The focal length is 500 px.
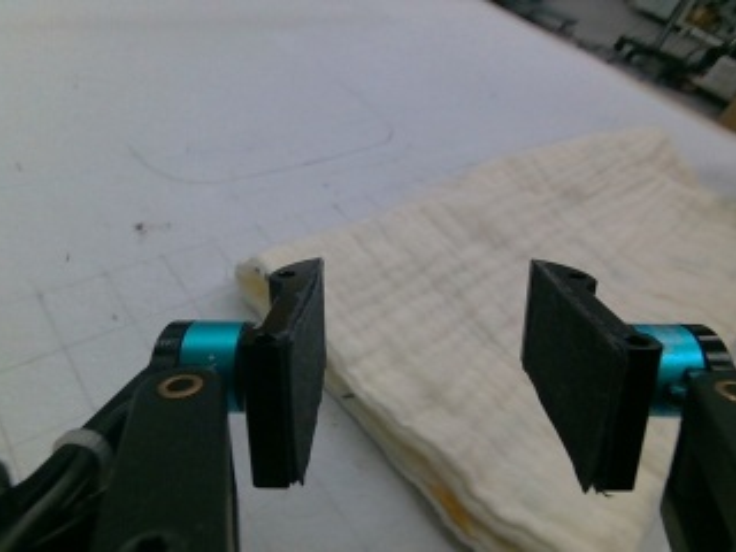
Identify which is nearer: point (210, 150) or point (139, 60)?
point (210, 150)

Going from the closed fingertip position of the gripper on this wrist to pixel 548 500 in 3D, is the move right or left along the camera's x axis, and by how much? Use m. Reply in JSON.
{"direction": "right", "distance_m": 0.043}

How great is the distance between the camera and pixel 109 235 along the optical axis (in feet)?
0.602

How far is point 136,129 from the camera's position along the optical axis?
0.234 metres

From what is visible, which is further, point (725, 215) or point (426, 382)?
point (725, 215)

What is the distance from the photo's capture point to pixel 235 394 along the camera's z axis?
76 mm

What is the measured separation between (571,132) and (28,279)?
1.124ft

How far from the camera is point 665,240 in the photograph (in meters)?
0.273

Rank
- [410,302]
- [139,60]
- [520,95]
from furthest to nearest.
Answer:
[520,95] > [139,60] > [410,302]

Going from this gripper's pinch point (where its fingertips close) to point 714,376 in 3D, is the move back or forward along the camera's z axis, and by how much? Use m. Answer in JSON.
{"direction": "back", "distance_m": 0.046}

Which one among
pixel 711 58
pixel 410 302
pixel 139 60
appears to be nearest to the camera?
pixel 410 302

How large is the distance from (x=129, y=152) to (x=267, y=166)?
2.36 inches

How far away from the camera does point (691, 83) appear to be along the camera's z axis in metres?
3.016

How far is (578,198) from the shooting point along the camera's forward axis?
0.277m

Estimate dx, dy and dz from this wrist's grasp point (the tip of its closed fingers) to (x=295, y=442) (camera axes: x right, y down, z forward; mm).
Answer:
(-22, 17, -40)

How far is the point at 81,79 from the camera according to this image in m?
0.255

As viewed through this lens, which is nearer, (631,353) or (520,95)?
(631,353)

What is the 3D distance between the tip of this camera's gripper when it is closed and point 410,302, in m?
0.082

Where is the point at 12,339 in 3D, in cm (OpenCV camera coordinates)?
(-10.3, 1.8, 14.6)

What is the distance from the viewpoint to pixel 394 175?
0.259 m

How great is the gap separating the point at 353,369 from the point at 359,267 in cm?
4.9

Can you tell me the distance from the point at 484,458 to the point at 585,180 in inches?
7.77

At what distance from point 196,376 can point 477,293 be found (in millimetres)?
156

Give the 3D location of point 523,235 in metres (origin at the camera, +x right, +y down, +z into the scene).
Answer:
(0.077, -0.020, 0.246)

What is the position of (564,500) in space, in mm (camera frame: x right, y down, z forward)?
(60, 68, 150)

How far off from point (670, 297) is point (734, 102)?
311.2 centimetres

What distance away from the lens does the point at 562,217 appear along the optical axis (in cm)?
26.4
